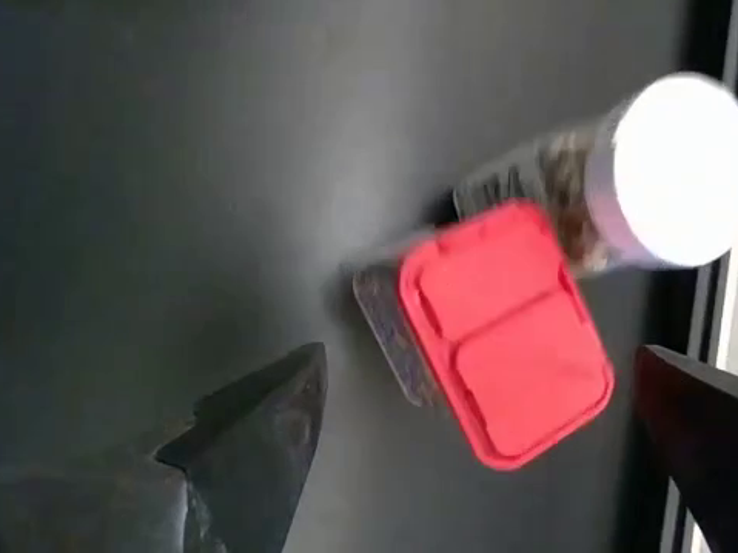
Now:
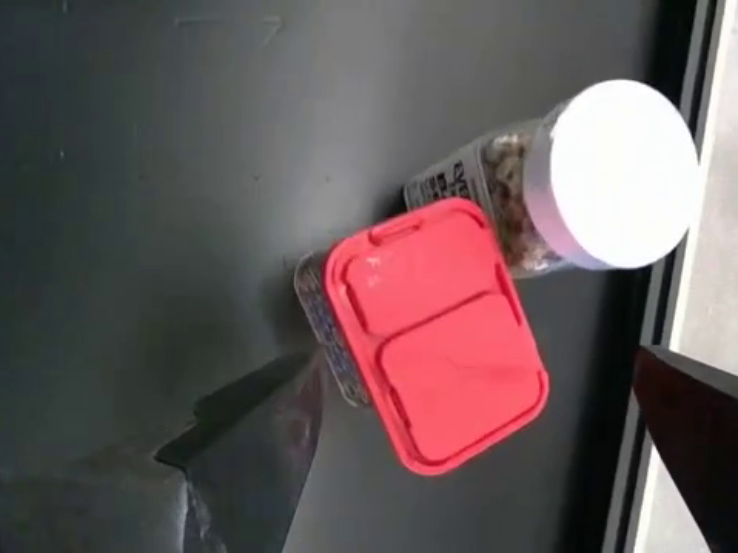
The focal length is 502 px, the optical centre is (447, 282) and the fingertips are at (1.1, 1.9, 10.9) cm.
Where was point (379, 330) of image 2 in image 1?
[452, 335]
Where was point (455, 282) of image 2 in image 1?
[521, 285]
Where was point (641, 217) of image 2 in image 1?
[703, 215]
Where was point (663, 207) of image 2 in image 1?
[723, 202]
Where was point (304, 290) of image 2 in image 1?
[364, 294]
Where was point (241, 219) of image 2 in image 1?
[294, 225]
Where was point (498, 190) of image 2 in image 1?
[556, 193]
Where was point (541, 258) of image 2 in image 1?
[602, 258]
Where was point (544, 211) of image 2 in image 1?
[607, 215]
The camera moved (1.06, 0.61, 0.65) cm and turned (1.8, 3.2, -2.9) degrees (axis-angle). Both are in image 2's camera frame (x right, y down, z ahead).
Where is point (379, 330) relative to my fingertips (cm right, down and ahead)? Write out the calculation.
Same point in image 1: (452, 335)
Lens distortion: small
With the camera's turn undone = (452, 335) rotated by (-1.8, -3.2, 2.9) degrees = (421, 351)
Disparity in x = 421 − 379 = 42 px
Pixels from centre = 421 − 447 = -26 px
Depth = (focal length × move right − pixels from centre × move ahead) / disparity = (502 × 1.06 − (-26) × 0.65) / 42 = (532.12 − (-16.9)) / 42 = 549.02 / 42 = 13.1 cm
Right of the camera = (x − centre x) × depth / focal length = (379 − 447) × 13.1 / 502 = -1.8 cm
Down from the camera = (y − centre y) × depth / focal length = (330 − 282) × 13.1 / 502 = 1.3 cm
From the fingertips = (right, down, depth) − fingertips = (-1.8, 1.3, 13.1) − (1.1, 1.9, 10.9) = (-2.9, -0.6, 2.2) cm
Between the fingers? no
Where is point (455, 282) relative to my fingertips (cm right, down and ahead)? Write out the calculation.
Same point in image 1: (521, 285)
Lens distortion: small
With the camera's turn undone = (521, 285) rotated by (-1.8, -3.2, 2.9) degrees = (492, 304)
Disparity in x = 492 − 455 = 37 px
Pixels from centre = 492 − 447 = 45 px
Depth = (focal length × move right − pixels from centre × move ahead) / disparity = (502 × 1.06 − 45 × 0.65) / 37 = (532.12 − 29.25) / 37 = 502.87 / 37 = 13.6 cm
Right of the camera = (x − centre x) × depth / focal length = (455 − 447) × 13.6 / 502 = 0.2 cm
Down from the camera = (y − centre y) × depth / focal length = (282 − 282) × 13.6 / 502 = 0.0 cm
From the fingertips = (right, down, depth) − fingertips = (0.2, 0.0, 13.6) − (1.1, 1.9, 10.9) = (-0.9, -1.9, 2.7) cm
Between the fingers? no
